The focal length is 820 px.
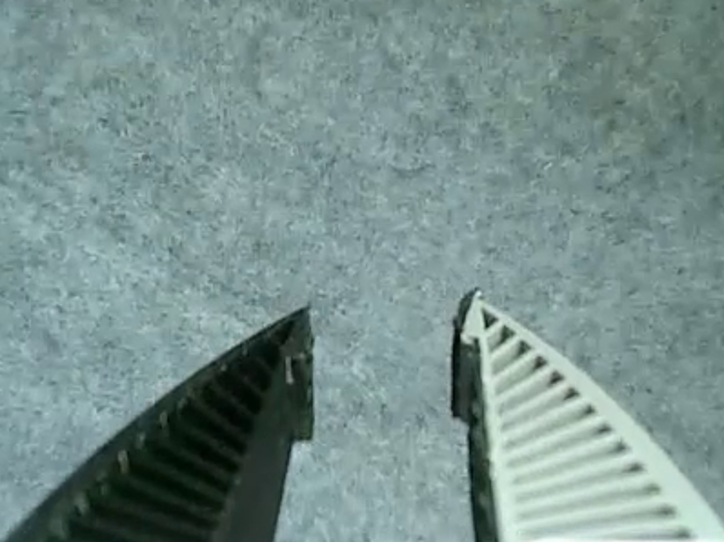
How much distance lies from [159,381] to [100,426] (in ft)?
0.070

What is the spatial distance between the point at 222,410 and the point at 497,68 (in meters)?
0.161

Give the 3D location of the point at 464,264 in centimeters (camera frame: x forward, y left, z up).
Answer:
(24.4, -3.0, 0.2)

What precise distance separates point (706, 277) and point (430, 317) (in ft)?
0.275

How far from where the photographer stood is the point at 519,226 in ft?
0.800

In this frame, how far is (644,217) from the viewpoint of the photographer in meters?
0.245

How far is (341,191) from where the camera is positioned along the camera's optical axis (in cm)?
24.0

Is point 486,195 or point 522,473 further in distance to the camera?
point 486,195

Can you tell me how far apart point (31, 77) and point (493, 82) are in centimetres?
13.4

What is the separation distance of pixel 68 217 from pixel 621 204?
0.533 feet

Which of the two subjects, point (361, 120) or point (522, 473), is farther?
point (361, 120)

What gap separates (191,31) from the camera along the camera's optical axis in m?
0.235

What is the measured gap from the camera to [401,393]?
24.6cm

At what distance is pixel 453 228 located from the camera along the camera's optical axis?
0.243 metres

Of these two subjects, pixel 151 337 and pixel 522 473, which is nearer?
pixel 522 473

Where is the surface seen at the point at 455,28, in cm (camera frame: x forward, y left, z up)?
(23.8, -2.8, 7.2)

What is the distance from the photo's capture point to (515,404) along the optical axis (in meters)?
0.105

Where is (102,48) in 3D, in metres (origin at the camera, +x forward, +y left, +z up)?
(0.234, 0.075, 0.064)

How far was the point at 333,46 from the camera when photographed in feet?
0.777

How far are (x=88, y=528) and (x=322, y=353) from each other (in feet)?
0.521

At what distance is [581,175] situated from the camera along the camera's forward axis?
0.243 meters
